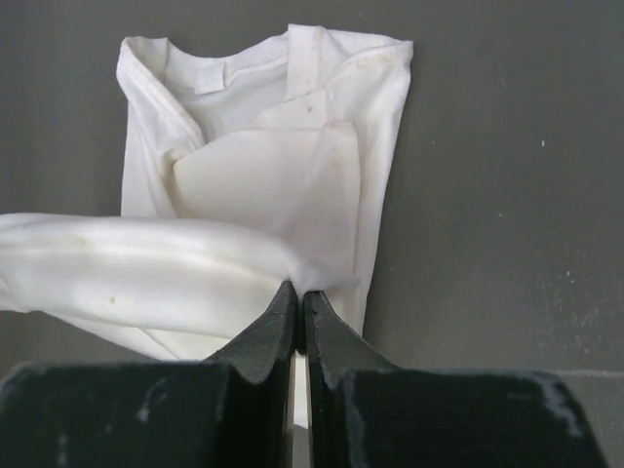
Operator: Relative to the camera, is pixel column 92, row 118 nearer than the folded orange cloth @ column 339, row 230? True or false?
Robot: Not in frame
